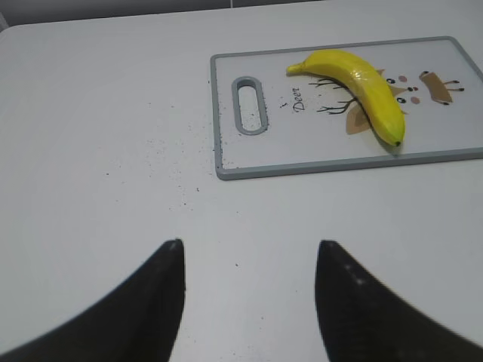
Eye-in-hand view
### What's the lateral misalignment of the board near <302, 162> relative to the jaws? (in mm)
right by 63 mm

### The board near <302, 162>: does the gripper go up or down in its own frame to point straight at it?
down

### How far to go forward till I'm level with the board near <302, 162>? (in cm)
29.4 cm

